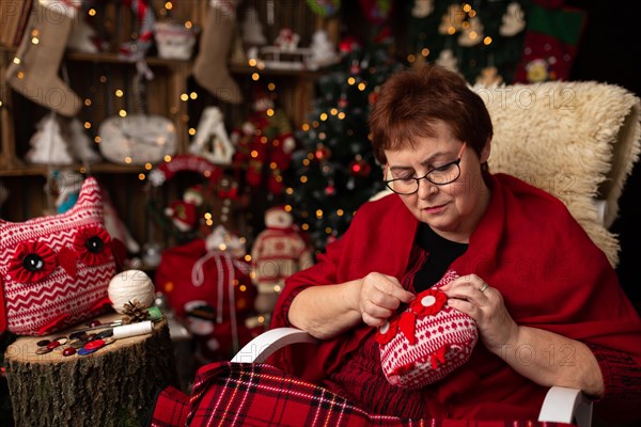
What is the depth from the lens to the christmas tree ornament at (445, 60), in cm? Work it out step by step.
Opposite edges: (435, 60), (458, 71)
True span across the view ~ 15.0 cm
Apparent span = sqrt((458 - 435)**2 + (71 - 60)**2) = 25 px
Focal length ~ 560 px
Depth = focal length * true span / apparent span = 560 * 15.0 / 25 = 336.0 cm
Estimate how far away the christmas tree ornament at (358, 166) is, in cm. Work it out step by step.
Opposite edges: (359, 154), (359, 176)
True span across the view ~ 11.4 cm
Apparent span = 176 - 154 = 22 px
Depth = focal length * true span / apparent span = 560 * 11.4 / 22 = 290.2 cm
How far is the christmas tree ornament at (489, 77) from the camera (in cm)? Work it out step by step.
Opposite edges: (476, 80), (502, 80)
True span across the view ~ 14.9 cm
Apparent span = 502 - 476 = 26 px
Depth = focal length * true span / apparent span = 560 * 14.9 / 26 = 320.9 cm
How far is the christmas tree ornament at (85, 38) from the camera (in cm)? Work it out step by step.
Opposite edges: (81, 18), (81, 52)
True span across the view ~ 17.4 cm
Apparent span = 52 - 18 = 34 px
Depth = focal length * true span / apparent span = 560 * 17.4 / 34 = 286.6 cm
